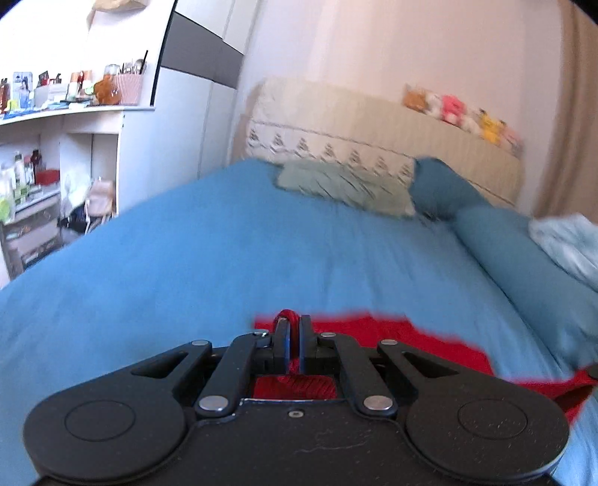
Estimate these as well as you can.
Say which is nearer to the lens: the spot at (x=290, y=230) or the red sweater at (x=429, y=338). the red sweater at (x=429, y=338)
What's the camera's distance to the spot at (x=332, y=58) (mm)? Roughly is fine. 1349 millimetres
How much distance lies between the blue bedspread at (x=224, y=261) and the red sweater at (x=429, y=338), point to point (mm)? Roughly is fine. 445 millimetres
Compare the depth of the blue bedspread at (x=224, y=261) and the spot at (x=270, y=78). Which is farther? the spot at (x=270, y=78)
